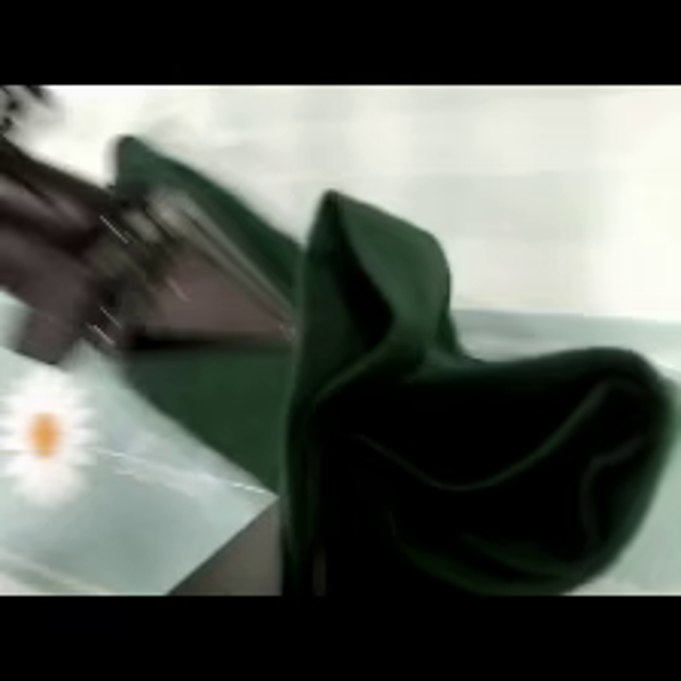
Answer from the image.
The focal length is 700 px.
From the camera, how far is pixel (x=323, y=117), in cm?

47.0 centimetres

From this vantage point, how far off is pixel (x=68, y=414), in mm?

595 millimetres

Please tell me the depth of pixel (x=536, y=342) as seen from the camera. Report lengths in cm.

39.4 centimetres

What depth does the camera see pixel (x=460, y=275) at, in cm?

41.9 centimetres

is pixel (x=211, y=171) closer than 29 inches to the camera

Yep

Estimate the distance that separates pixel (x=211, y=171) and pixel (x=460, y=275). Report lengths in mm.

210 millimetres

